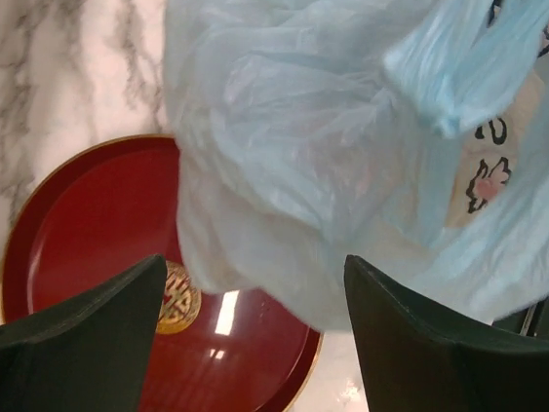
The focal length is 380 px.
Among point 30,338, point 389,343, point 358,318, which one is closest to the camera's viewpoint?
point 30,338

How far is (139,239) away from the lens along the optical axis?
1.188ft

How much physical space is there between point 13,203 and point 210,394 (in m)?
0.272

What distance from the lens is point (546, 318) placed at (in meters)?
0.347

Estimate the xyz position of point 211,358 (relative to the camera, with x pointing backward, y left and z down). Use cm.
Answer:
(-36.3, 6.1, 14.8)

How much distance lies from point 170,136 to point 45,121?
13.6 cm

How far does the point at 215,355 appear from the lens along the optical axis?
36.2 centimetres

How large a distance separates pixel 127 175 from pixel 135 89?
0.269 feet

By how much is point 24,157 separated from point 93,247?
0.369 ft

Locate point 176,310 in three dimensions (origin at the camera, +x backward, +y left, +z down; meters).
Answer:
(-0.363, 0.095, 0.100)

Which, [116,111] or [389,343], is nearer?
[389,343]

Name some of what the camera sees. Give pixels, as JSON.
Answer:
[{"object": "bag", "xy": [345, 143]}]

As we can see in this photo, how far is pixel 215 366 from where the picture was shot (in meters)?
0.363

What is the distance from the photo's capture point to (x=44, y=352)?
0.228ft

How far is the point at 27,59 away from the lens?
36.5 centimetres

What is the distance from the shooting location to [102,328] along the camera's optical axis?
0.305 ft

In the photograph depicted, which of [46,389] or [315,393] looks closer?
[46,389]

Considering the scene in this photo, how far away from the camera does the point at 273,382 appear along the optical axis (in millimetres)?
359
